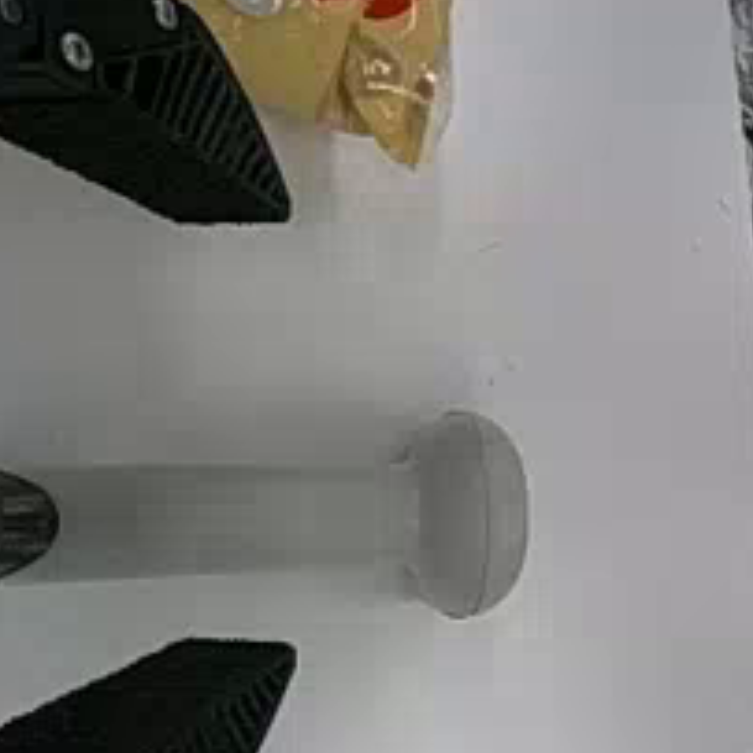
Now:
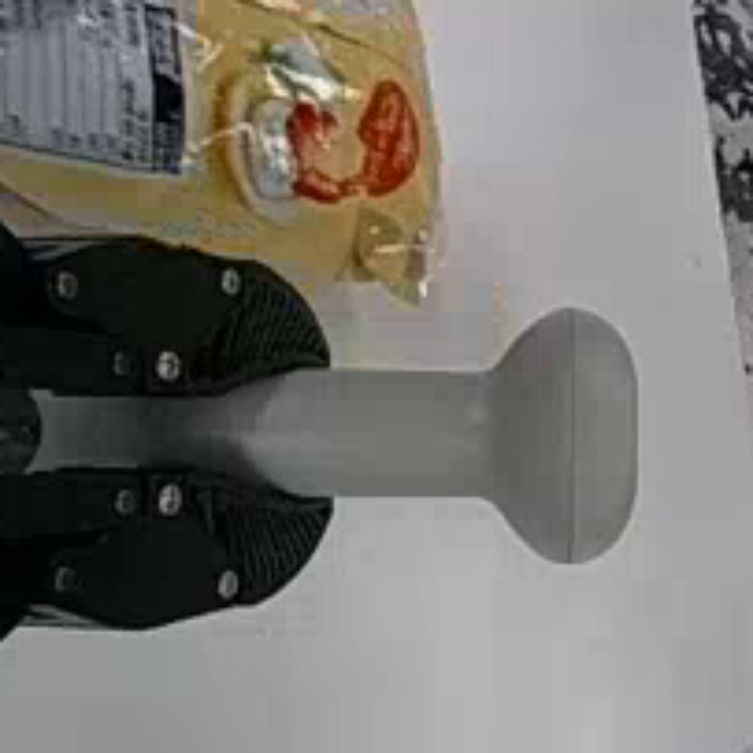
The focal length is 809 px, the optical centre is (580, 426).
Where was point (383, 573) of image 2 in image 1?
hidden
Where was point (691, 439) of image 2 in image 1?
[709, 395]
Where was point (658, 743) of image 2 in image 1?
[664, 737]
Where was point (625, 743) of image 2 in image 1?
[627, 734]
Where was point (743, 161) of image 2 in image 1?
hidden
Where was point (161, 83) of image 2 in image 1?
out of view
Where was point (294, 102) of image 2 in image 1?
out of view
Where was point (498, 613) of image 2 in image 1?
hidden
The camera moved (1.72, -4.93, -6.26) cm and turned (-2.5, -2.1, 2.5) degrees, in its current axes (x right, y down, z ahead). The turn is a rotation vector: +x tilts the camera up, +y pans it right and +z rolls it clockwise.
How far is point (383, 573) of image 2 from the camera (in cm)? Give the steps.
Match in image 1: hidden, so can't triangulate
Estimated depth ≈ 35.9 cm
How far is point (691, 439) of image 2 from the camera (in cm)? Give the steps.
Match in image 1: (709, 395)
Lens distortion: small
Corrected for the turn = (709, 395) rotated by (2.5, 2.1, -2.5) degrees = (738, 353)
Shift in y = 353 - 439 = -86 px
Pixels from centre = 353 - 426 = -73 px
Depth = (focal length * move down - pixels from centre * move ahead) / shift = (809 * (-4.93) - (-73) * (-6.26)) / (-86) = (-3988.37 - 456.98) / (-86) = -4445.35 / (-86) = 51.7 cm
